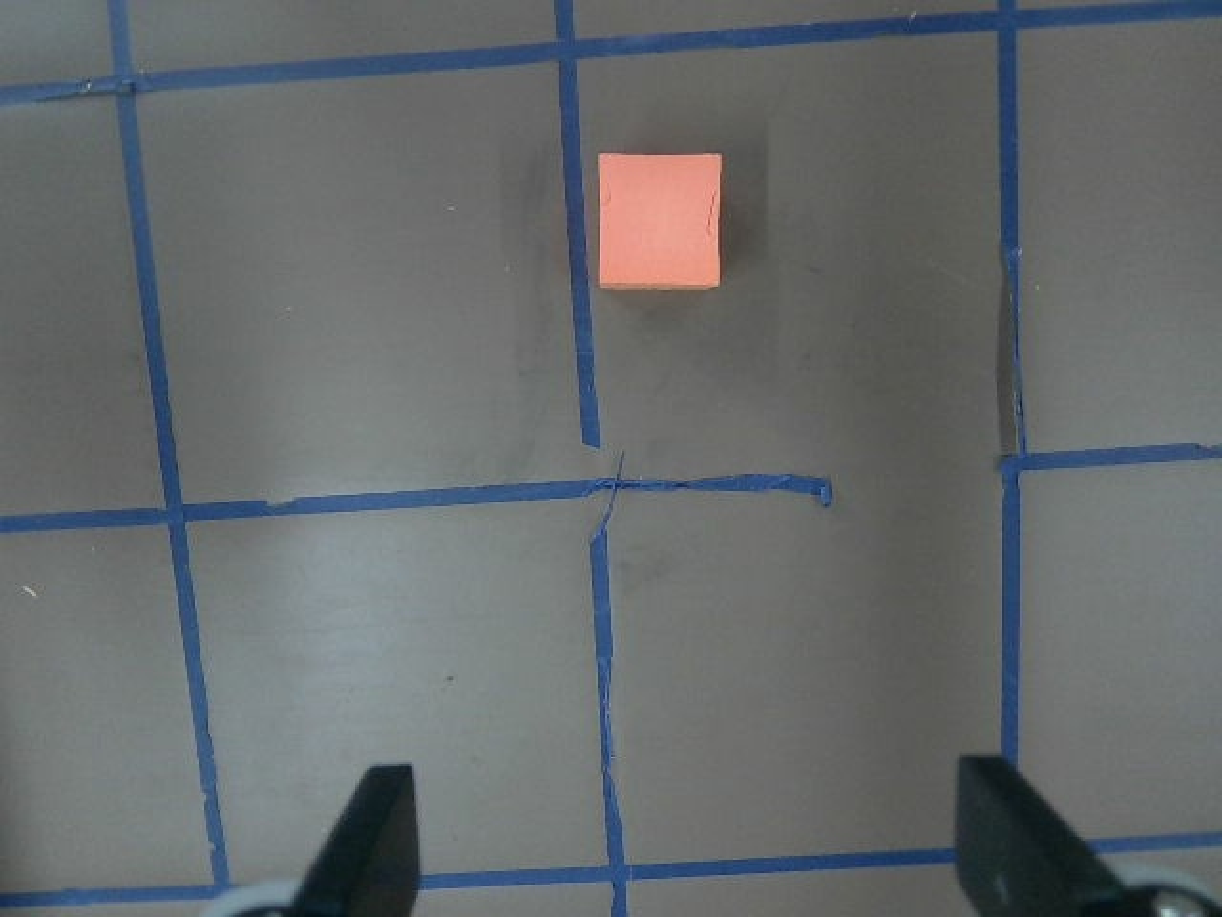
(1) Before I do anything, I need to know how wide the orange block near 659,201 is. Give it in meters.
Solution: roughly 0.057 meters
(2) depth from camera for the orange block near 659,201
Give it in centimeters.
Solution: The camera is 42.9 centimeters from the orange block near 659,201.
